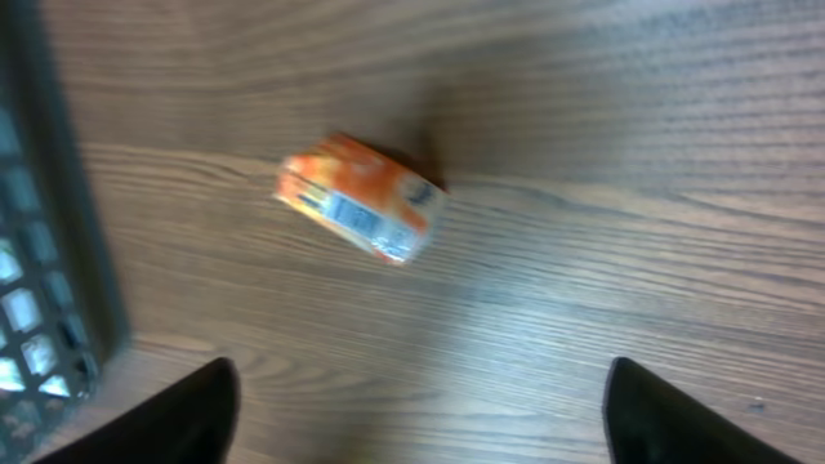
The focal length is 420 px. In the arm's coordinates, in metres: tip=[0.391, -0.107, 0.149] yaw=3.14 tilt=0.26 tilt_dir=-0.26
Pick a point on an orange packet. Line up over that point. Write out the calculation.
Orange packet: pixel (365, 197)
Spot straight below the gripper: (483, 191)
Gap right in the picture: about -0.051 m
Gap up in the picture: about 0.007 m
Picture right, in the arm's axes = (cos(yaw), sin(yaw)) = (cos(3.14), sin(3.14)) = (-1.000, 0.002)
Picture up, in the arm's axes = (-sin(yaw), cos(yaw)) = (-0.002, -1.000)
Move = gap right * picture right + gap up * picture up = -0.051 * (-1.000, 0.002) + 0.007 * (-0.002, -1.000) = (0.051, -0.007) m
Goal = tip + move = (0.391, -0.107) + (0.051, -0.007) = (0.442, -0.114) m
Distance to move = sqrt(0.051^2 + (-0.007)^2) = 0.051 m
Lined up to begin with (within 0.02 m)? 0.051 >= 0.02, so no
